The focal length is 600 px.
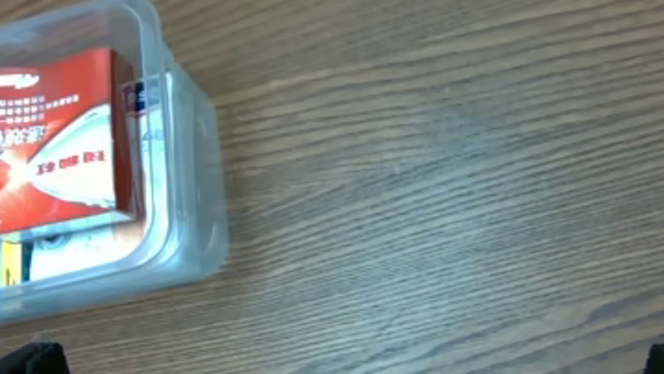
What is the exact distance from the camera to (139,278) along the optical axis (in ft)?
0.92

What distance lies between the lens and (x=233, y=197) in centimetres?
35.1

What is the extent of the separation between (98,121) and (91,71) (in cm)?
2.9

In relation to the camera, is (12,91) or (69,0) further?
(69,0)

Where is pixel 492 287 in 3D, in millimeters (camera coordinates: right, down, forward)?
(82, 51, 307)

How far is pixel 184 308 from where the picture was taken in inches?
13.43

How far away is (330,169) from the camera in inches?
13.49

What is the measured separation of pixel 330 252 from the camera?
331 millimetres

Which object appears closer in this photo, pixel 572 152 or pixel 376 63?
pixel 572 152

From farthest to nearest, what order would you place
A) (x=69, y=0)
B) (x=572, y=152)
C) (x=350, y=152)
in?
(x=69, y=0), (x=350, y=152), (x=572, y=152)

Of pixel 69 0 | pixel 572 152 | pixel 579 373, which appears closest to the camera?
pixel 579 373

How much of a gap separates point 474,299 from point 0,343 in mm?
275

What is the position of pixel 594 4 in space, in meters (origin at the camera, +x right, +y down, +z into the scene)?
(0.150, -0.104, 0.332)

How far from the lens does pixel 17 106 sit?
304mm

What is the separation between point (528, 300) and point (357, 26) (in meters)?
0.18

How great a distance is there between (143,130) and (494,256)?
0.20 meters

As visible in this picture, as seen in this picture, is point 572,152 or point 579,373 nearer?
point 579,373

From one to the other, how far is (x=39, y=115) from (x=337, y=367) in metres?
0.20

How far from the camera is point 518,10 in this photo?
34.1 cm

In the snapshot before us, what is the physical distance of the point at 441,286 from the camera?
313 mm

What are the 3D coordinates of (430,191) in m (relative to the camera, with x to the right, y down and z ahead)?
(0.054, 0.002, 0.326)

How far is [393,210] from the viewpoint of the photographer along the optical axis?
1.078 ft

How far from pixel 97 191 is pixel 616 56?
0.28m
